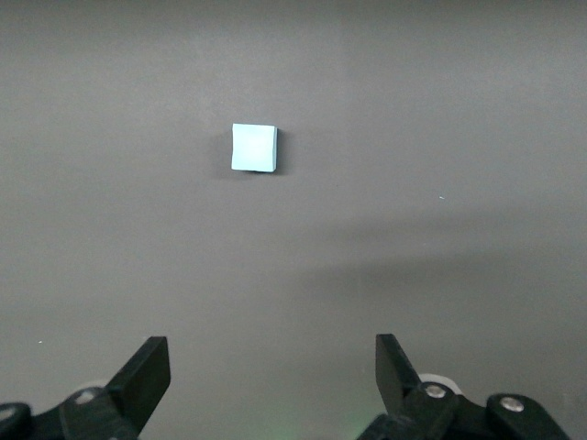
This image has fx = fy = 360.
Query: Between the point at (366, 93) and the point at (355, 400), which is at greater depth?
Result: The point at (355, 400)
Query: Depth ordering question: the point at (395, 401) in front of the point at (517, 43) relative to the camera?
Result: Yes
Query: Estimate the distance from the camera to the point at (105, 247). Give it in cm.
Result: About 58.1 centimetres
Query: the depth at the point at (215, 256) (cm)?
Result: About 58.1 centimetres
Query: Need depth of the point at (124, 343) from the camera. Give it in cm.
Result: About 62.0 centimetres
